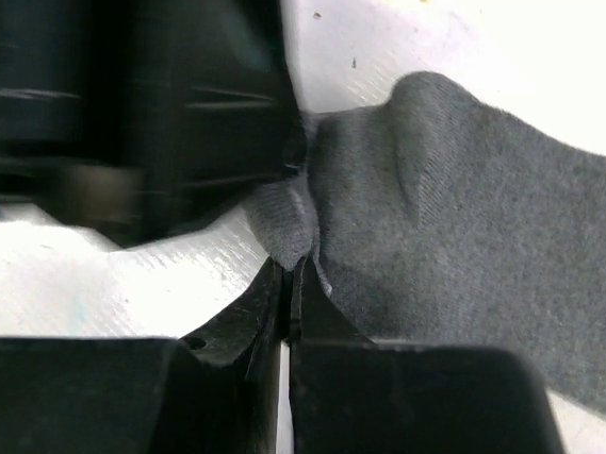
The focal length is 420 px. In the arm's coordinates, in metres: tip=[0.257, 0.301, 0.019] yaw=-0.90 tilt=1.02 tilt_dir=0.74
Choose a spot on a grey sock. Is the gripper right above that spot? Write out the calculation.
Grey sock: pixel (469, 229)
Spot straight below the gripper: (294, 267)
Error right in the picture ≈ 0.065 m
Error up in the picture ≈ 0.015 m
Picture right, in the arm's axes = (cos(yaw), sin(yaw)) = (cos(-0.90), sin(-0.90)) = (0.622, -0.783)
Picture up, in the arm's axes = (-sin(yaw), cos(yaw)) = (0.783, 0.622)
Move = error right × picture right + error up × picture up = 0.065 × (0.622, -0.783) + 0.015 × (0.783, 0.622) = (0.052, -0.042) m
Goal = tip + move = (0.257, 0.301) + (0.052, -0.042) = (0.309, 0.259) m
Distance to move = √(0.052² + (-0.042)²) = 0.067 m
Lined up (within 0.02 m)? 0.067 ≥ 0.02, so no
